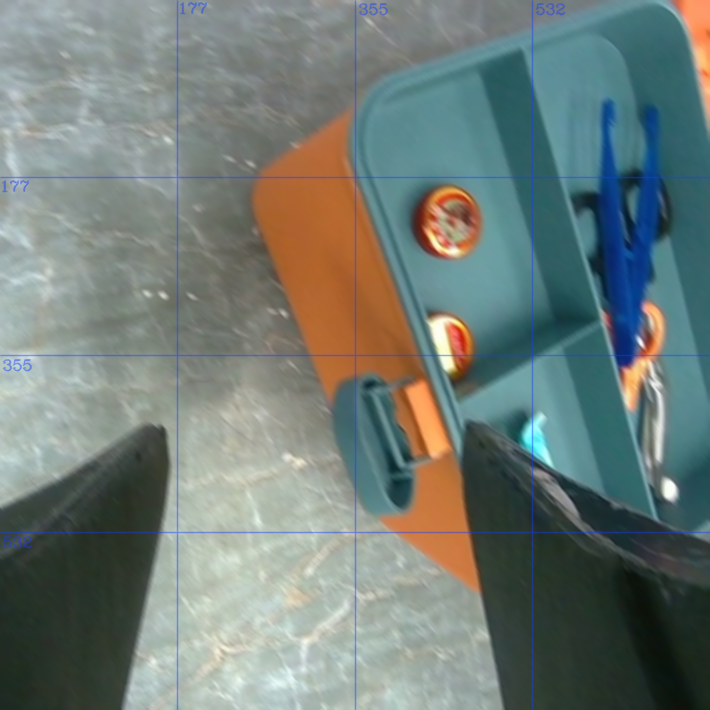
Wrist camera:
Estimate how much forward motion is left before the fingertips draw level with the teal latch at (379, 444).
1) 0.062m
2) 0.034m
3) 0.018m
2
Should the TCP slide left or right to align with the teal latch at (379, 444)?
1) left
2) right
2
